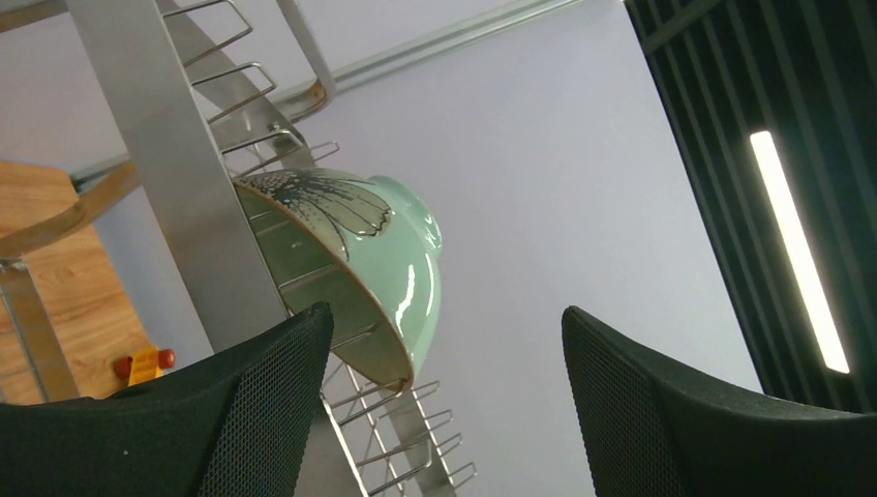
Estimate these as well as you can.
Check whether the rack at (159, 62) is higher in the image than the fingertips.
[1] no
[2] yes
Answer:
2
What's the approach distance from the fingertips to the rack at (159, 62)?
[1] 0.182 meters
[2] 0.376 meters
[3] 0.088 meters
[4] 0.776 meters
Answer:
3
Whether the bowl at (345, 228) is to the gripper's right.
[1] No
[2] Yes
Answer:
1
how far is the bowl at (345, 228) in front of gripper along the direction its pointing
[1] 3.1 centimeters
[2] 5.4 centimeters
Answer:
1
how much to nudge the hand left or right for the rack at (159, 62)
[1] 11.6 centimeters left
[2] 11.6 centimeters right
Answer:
1
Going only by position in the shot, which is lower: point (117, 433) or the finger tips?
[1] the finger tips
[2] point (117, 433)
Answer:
2
